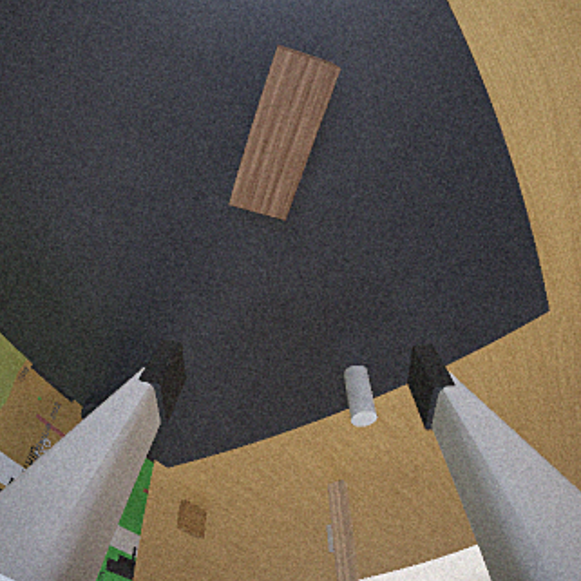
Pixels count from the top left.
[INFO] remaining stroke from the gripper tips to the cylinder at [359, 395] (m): 0.25
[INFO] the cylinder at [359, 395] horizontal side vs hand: right
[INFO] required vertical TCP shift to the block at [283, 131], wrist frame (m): 0.08 up
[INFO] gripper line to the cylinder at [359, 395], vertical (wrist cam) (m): 0.20 down
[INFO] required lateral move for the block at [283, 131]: left
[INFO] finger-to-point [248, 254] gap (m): 0.26
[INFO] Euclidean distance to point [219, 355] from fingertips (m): 0.34
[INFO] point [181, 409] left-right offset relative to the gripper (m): 0.16 to the left
